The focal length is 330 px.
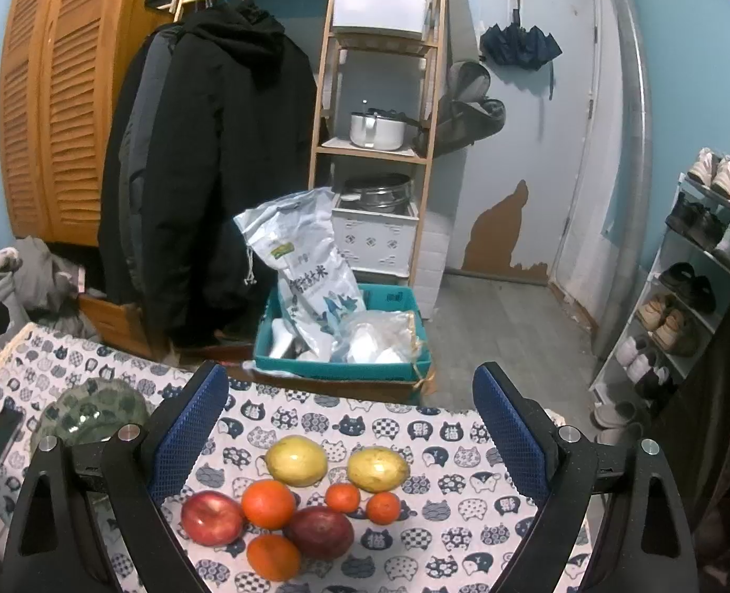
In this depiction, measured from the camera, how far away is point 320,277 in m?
0.717

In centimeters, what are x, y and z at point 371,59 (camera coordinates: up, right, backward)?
(75.6, 2.9, -84.0)

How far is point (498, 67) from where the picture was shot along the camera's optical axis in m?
1.159

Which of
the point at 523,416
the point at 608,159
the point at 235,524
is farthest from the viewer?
the point at 608,159

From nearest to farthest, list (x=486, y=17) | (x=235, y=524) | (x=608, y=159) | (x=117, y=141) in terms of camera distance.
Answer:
(x=235, y=524), (x=117, y=141), (x=486, y=17), (x=608, y=159)

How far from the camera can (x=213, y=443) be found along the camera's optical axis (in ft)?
1.285

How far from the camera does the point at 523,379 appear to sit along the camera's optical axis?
111.7cm

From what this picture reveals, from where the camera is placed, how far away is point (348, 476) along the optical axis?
1.261 feet

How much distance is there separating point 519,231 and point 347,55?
1269mm

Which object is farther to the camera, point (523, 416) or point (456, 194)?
point (456, 194)

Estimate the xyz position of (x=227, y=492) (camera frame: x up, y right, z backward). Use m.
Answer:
(-0.261, -0.177, -0.344)

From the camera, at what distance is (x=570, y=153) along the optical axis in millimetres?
1359

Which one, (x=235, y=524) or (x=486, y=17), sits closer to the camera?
(x=235, y=524)

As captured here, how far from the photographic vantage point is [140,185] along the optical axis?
54.6 centimetres

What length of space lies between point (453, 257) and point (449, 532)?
1534 millimetres

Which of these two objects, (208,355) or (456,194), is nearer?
(208,355)

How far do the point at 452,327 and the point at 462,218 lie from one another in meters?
0.598

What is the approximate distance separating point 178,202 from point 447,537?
28.83 inches

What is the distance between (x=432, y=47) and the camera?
2.057ft

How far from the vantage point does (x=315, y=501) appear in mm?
366

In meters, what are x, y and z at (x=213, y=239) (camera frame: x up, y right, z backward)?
(0.128, -0.351, -0.686)

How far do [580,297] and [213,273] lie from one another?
5.756ft
